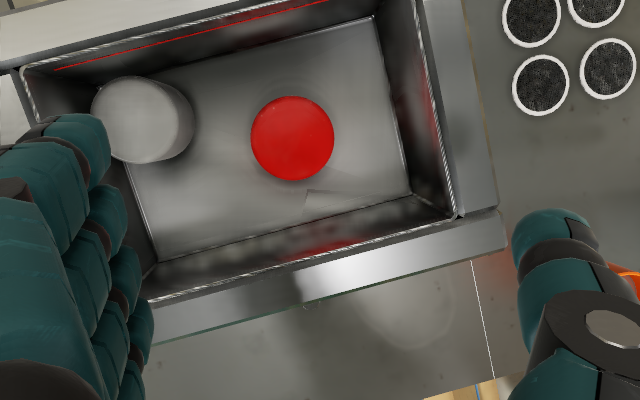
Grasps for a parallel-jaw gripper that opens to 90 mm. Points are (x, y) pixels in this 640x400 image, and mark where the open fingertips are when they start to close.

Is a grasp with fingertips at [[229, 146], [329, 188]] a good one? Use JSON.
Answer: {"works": false, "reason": "blocked"}

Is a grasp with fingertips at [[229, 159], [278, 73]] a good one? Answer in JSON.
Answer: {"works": false, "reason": "slips"}

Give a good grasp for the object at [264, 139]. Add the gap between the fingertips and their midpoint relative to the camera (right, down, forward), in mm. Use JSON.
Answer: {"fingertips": [[239, 143], [343, 132]], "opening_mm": 85, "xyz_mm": [-23, -51, 342]}

